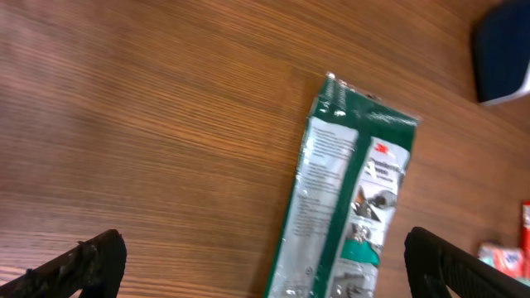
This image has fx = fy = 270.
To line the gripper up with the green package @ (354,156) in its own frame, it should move 92 millimeters to the right and 55 millimeters down.
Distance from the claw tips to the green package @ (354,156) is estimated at 204 millimeters.
